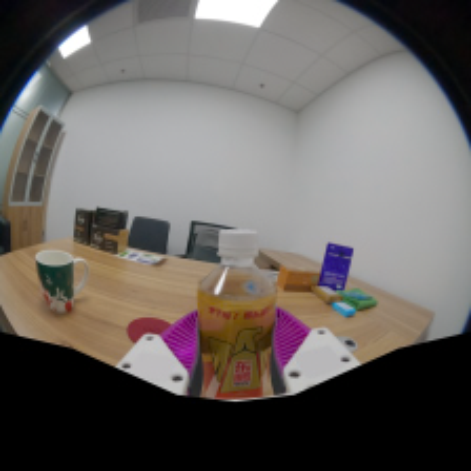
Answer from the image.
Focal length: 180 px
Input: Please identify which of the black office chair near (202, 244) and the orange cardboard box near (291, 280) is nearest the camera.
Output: The orange cardboard box
